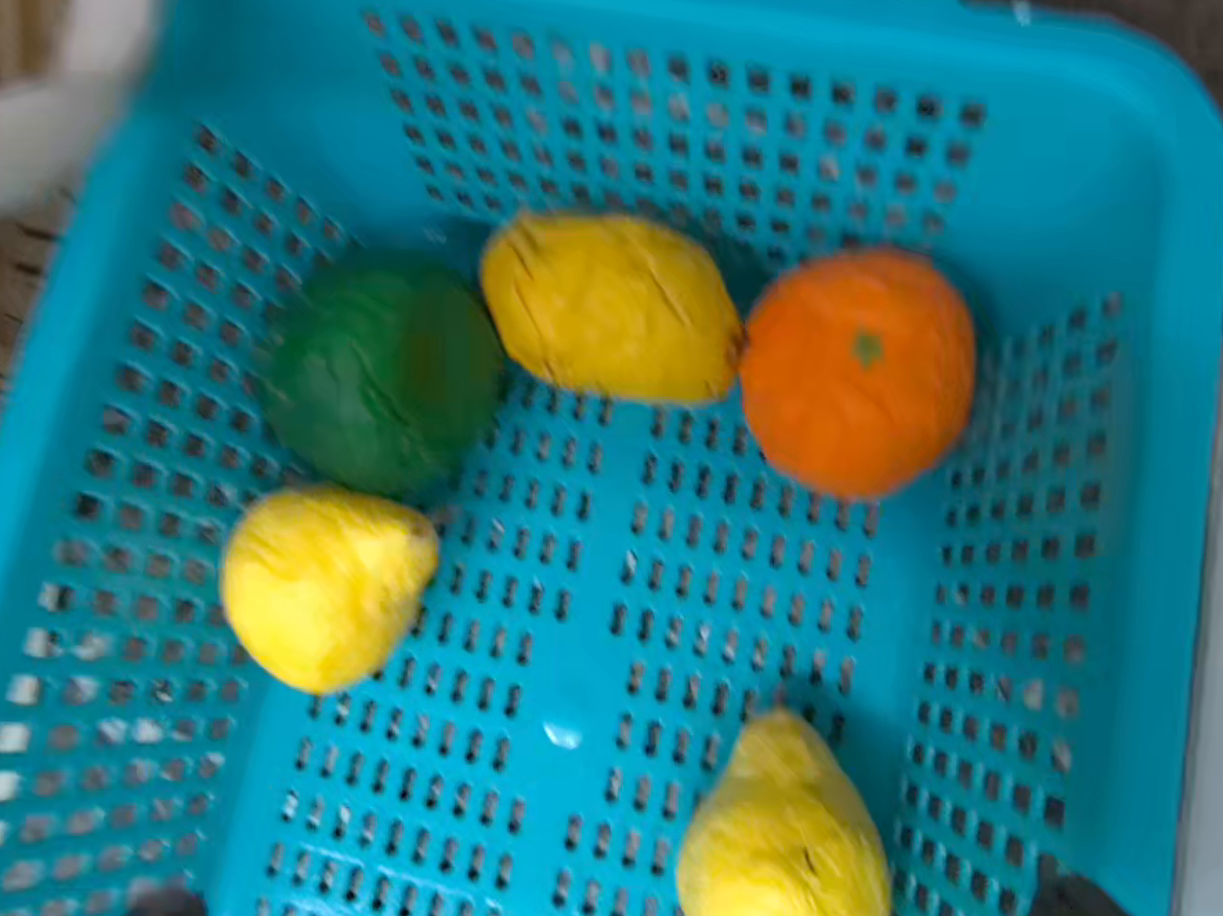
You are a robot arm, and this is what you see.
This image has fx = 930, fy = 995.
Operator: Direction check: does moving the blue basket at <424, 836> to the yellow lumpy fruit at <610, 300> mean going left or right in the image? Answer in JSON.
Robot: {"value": "right"}
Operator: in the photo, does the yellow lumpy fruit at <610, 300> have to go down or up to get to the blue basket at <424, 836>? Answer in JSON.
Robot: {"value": "down"}
